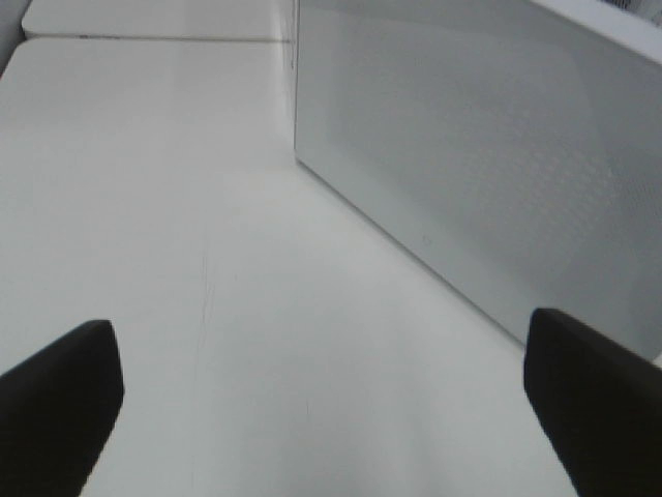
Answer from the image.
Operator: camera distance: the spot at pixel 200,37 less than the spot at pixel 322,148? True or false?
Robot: false
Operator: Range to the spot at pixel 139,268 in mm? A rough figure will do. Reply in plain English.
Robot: The distance between the lens and the spot at pixel 139,268 is 451 mm.
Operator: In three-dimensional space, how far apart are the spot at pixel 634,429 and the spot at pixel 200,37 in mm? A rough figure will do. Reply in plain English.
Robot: The estimated distance from the spot at pixel 200,37 to the spot at pixel 634,429 is 706 mm.
